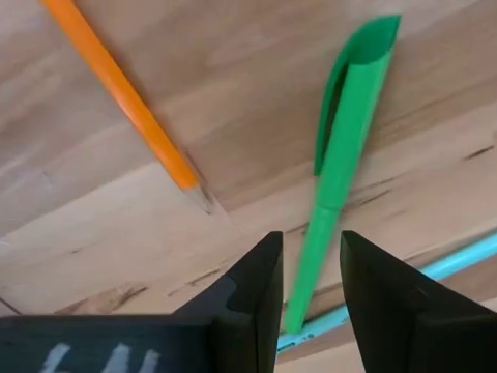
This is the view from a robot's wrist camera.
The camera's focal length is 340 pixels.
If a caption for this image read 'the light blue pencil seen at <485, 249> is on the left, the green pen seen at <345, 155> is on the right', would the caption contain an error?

Yes

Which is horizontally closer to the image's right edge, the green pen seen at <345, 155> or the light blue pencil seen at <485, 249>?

The light blue pencil

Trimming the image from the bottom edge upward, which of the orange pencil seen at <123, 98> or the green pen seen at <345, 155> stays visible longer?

The orange pencil

